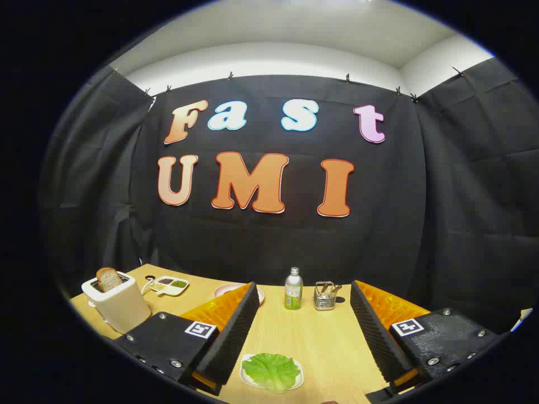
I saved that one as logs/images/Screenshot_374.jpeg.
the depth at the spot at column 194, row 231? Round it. 0.96 metres.
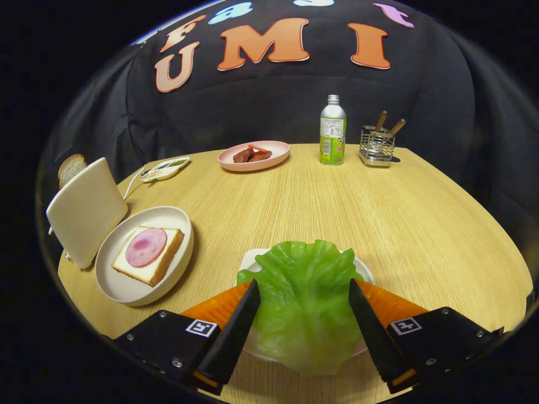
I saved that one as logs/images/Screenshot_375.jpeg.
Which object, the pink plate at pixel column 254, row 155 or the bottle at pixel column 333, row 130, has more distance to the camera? The pink plate.
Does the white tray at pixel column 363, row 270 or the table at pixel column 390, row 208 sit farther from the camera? The table.
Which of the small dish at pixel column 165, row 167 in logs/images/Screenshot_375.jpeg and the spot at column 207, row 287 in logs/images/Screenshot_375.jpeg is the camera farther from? The small dish at pixel column 165, row 167 in logs/images/Screenshot_375.jpeg.
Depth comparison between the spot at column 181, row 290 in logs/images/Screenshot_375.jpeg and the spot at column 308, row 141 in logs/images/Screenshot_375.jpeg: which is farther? The spot at column 308, row 141 in logs/images/Screenshot_375.jpeg.
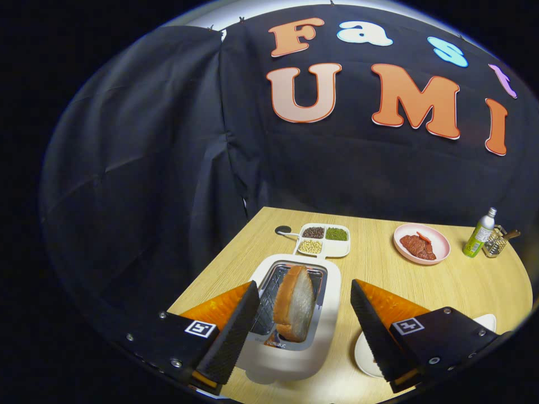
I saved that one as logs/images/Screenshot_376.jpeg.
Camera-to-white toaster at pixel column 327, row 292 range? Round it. 0.19 metres.
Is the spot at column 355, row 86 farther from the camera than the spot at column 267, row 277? Yes.
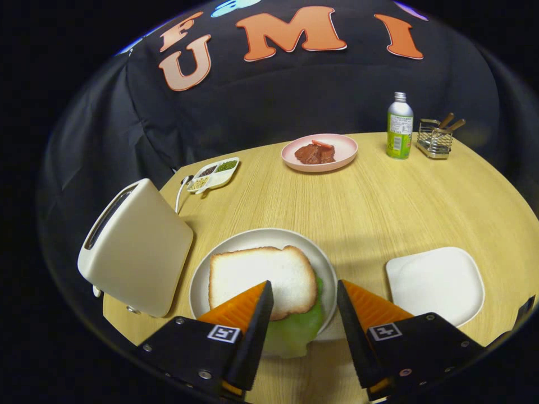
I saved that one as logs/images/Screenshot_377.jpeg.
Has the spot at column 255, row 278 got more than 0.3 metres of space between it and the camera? No.
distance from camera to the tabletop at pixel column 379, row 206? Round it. 0.28 metres.
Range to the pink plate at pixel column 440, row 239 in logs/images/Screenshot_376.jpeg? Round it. 0.40 metres.
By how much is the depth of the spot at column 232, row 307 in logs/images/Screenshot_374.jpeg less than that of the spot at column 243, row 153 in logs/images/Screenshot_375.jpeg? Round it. 0.39 metres.
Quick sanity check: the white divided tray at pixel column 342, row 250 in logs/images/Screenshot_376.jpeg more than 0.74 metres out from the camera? No.
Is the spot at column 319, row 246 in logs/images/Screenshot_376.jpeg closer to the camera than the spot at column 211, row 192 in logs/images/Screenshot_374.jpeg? Yes.
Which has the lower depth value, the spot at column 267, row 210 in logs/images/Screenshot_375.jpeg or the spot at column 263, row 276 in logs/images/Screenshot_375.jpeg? The spot at column 263, row 276 in logs/images/Screenshot_375.jpeg.
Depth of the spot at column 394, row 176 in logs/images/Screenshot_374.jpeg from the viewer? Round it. 0.80 metres.
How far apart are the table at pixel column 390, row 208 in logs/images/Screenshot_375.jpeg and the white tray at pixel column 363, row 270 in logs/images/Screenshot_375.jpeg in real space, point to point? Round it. 0.16 metres.
